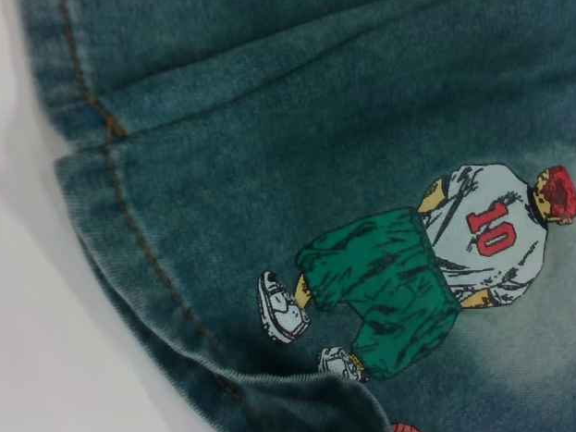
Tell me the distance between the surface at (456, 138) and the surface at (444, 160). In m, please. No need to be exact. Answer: 0.01 m
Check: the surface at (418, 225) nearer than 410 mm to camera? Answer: yes
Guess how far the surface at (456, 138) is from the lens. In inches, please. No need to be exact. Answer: 9 in
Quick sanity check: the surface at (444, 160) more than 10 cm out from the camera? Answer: yes
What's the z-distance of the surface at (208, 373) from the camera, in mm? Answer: 183 mm
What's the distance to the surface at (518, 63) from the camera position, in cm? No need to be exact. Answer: 24 cm
